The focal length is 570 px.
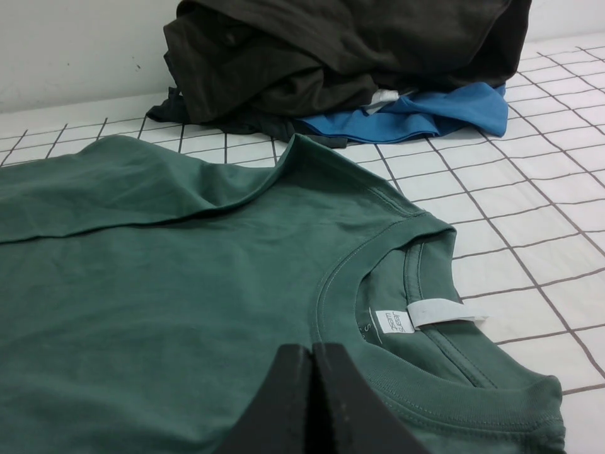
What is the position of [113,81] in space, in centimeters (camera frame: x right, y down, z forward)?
(-24.6, -18.9, 74.8)

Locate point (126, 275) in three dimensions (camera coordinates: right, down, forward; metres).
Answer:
(-0.125, 0.034, 0.404)

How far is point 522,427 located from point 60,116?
2.098ft

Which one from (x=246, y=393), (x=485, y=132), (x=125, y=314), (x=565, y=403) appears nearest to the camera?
(x=565, y=403)

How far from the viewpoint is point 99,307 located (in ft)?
1.236

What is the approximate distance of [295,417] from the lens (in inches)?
3.35

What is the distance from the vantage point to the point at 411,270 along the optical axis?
36.8 centimetres

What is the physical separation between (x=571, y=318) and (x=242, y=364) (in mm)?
185

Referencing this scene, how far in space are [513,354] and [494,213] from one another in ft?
0.463

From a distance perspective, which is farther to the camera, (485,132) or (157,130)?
(157,130)

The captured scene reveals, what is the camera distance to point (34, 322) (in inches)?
14.61

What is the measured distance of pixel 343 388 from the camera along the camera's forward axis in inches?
3.70

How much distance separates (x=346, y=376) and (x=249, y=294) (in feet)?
0.907

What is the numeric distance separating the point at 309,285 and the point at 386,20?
0.985 feet

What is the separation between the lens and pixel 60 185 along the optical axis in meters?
0.497

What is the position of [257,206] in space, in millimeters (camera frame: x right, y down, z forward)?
(-37, -17, 464)

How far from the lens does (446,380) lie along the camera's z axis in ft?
0.931

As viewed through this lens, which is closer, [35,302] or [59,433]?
[59,433]

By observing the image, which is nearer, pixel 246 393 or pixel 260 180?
pixel 246 393

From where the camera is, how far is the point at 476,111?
52.6 cm

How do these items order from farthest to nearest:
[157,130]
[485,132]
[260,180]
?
1. [157,130]
2. [485,132]
3. [260,180]

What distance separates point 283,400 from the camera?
9.0 cm

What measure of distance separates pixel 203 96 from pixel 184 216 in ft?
0.621
